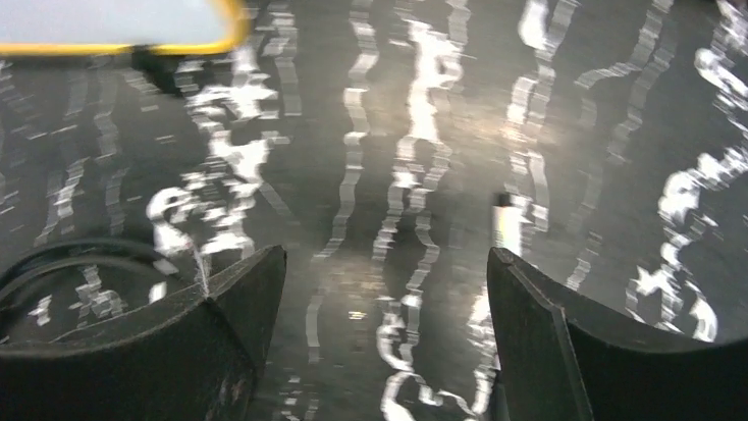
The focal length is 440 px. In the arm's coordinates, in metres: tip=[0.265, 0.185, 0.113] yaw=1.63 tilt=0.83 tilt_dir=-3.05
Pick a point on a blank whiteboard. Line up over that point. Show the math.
Blank whiteboard: pixel (61, 5)
Where the gripper would land: (397, 228)
Offset right in the picture ≈ -0.141 m
Offset up in the picture ≈ 0.103 m
Picture right, in the arm's axes = (cos(yaw), sin(yaw)) = (cos(1.63), sin(1.63)) = (-0.059, 0.998)
Picture up, in the arm's axes = (-sin(yaw), cos(yaw)) = (-0.998, -0.059)
Move = offset right · picture right + offset up · picture up = -0.141 · (-0.059, 0.998) + 0.103 · (-0.998, -0.059) = (-0.094, -0.147) m
New position = tip + move = (0.265, 0.185) + (-0.094, -0.147) = (0.171, 0.038) m
Distance to move = √((-0.094)² + (-0.147)²) = 0.174 m
Lined up before the move (within 0.02 m)? 0.174 ≥ 0.02, so no
